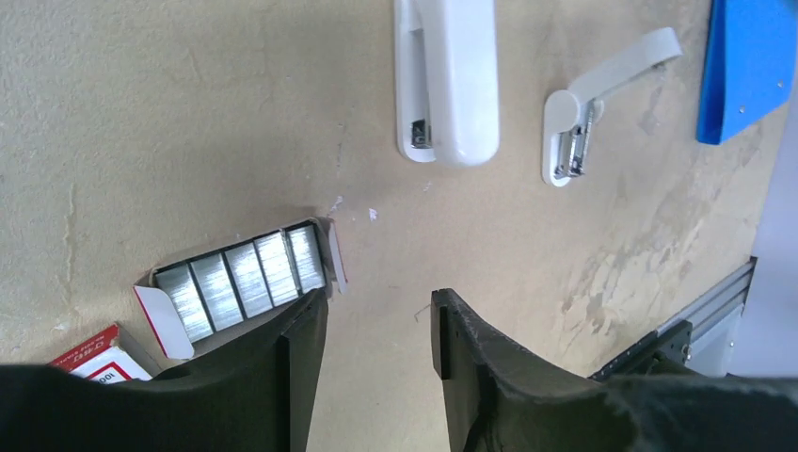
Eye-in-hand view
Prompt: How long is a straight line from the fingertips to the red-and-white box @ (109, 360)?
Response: Around 0.105 m to the red-and-white box @ (109, 360).

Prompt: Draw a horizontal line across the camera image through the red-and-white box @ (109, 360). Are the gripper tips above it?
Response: Yes.

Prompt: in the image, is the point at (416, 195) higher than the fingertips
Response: Yes.

